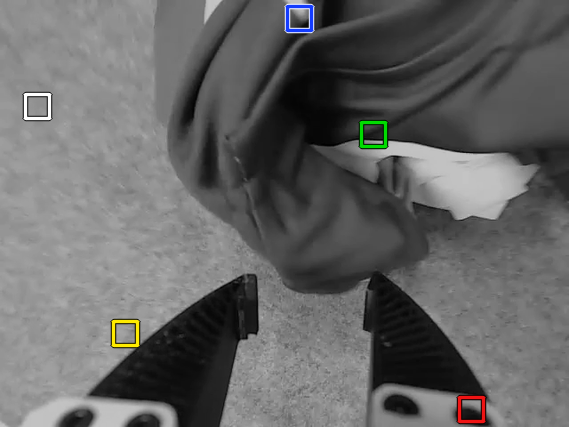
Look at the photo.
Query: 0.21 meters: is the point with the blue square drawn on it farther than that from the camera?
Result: no
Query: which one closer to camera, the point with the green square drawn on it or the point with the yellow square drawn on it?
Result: point with the green square drawn on it
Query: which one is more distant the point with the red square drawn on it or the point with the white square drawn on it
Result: point with the white square drawn on it
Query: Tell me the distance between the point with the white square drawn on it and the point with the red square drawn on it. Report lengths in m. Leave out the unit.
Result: 0.264
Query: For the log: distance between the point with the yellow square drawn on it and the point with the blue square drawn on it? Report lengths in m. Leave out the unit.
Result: 0.204
